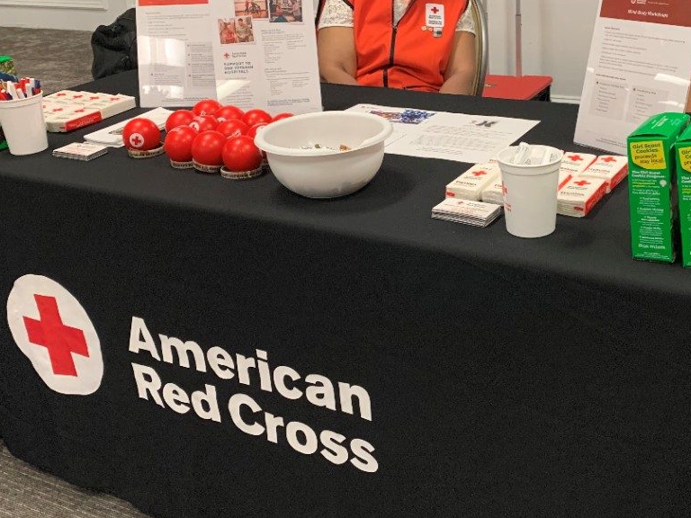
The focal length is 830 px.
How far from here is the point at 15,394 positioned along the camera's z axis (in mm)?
1778

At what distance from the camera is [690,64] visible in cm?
112

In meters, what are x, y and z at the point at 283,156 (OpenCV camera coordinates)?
(-0.08, -0.14, 1.17)

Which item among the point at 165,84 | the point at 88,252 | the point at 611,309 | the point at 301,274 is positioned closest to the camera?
the point at 611,309

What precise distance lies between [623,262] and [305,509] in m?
0.72

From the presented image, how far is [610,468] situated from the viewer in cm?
103

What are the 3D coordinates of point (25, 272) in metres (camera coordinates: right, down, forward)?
(-0.56, 0.02, 1.55)

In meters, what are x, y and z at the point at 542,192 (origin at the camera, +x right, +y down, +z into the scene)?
(0.24, -0.08, 1.01)

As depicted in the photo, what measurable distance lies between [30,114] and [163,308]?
44cm

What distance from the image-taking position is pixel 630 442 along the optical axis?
100 centimetres

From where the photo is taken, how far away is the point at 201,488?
5.09 ft

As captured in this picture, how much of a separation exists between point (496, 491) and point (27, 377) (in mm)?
1003

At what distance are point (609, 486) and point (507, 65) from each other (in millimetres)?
2707

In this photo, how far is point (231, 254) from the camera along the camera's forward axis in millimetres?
1251

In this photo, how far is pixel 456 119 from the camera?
156cm

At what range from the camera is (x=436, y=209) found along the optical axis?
3.69 ft

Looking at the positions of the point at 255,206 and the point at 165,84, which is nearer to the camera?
the point at 255,206

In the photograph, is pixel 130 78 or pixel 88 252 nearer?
pixel 88 252

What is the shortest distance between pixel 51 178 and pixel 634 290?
96 cm

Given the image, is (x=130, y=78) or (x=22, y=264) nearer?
(x=22, y=264)

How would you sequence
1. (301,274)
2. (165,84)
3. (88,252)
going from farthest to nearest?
(165,84)
(88,252)
(301,274)

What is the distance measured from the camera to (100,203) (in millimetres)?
1365

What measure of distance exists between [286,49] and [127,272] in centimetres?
52
